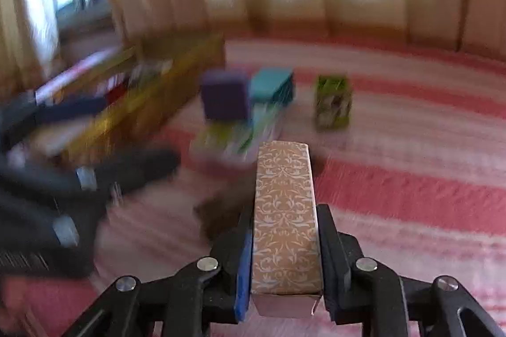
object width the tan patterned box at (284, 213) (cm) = 2.4
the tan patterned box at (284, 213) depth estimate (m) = 0.105
